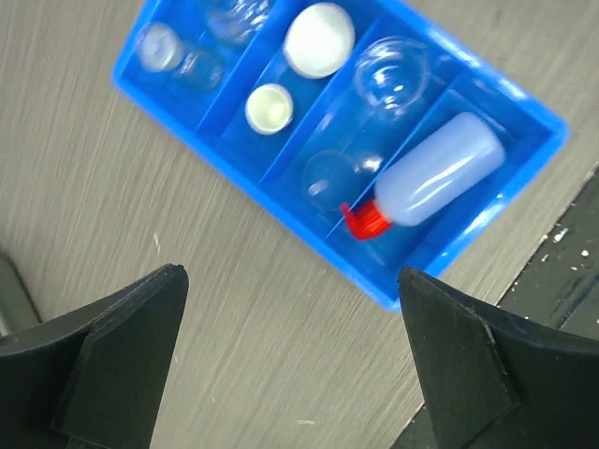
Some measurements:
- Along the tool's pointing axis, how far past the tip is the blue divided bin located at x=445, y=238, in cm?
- 11.5 cm
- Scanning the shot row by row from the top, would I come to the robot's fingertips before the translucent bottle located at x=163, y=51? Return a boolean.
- false
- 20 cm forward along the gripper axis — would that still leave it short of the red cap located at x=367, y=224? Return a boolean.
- false
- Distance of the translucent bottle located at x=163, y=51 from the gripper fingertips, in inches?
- 10.5 in
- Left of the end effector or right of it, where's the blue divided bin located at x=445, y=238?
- right
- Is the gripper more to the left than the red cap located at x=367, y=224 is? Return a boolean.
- true
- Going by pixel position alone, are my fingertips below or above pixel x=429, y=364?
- above
